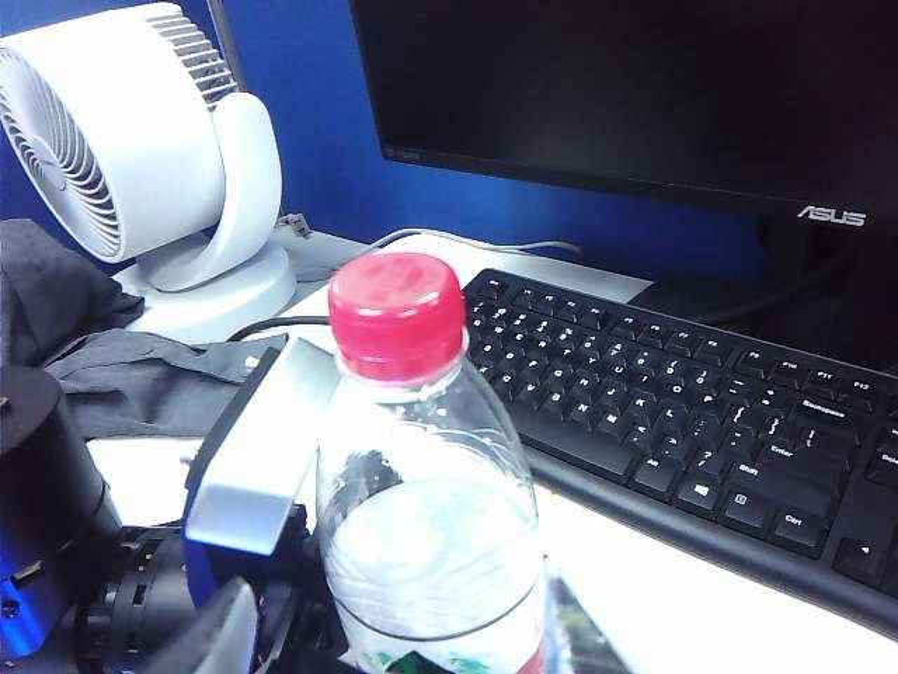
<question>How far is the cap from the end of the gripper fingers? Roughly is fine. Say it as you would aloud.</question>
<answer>Seventy-three millimetres.</answer>
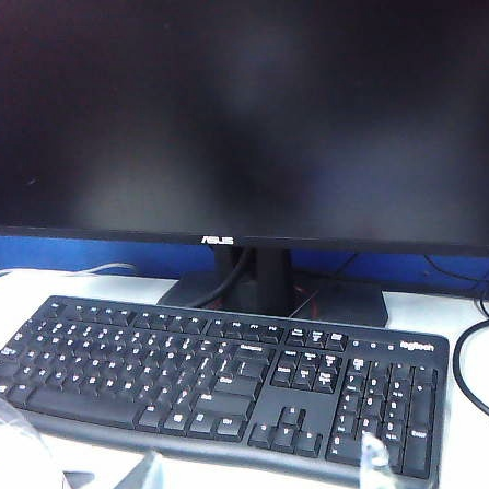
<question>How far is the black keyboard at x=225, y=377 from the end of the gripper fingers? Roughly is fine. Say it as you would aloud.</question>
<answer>Three hundred fifty-nine millimetres.</answer>
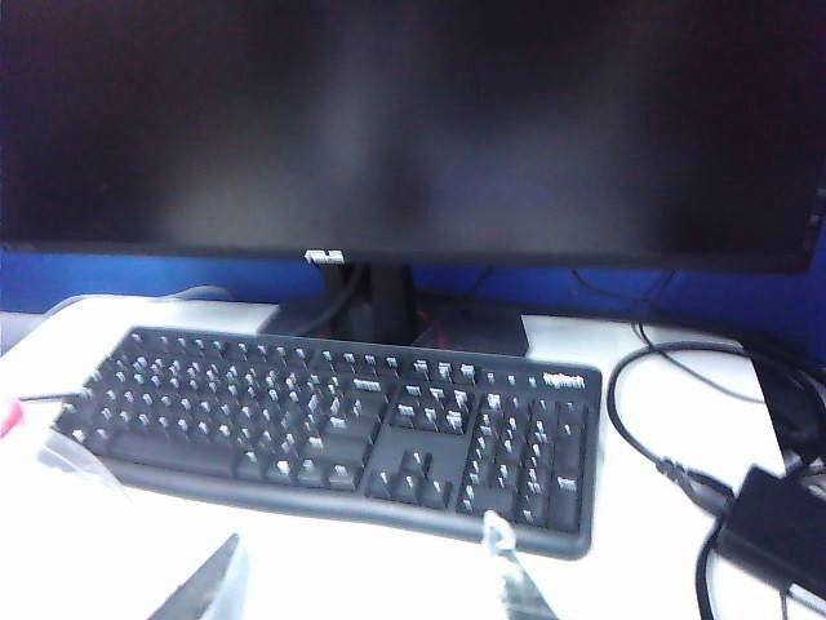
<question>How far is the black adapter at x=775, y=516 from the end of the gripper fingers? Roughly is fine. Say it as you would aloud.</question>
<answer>Three hundred thirty-two millimetres.</answer>
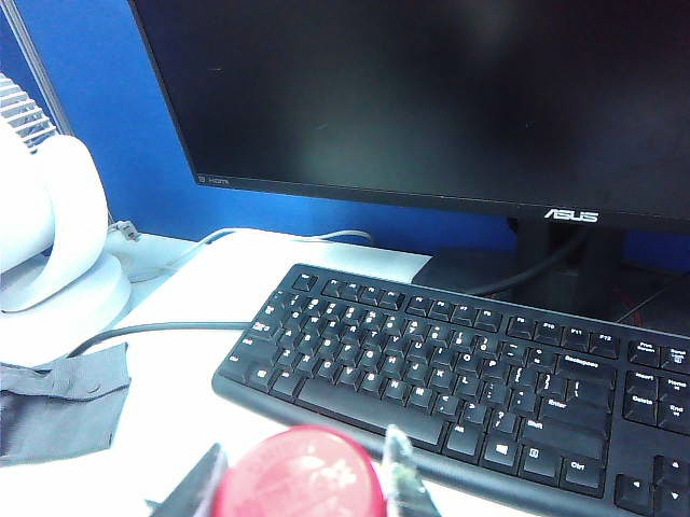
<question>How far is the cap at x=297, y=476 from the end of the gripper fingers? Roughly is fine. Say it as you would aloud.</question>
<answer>Eight millimetres.</answer>
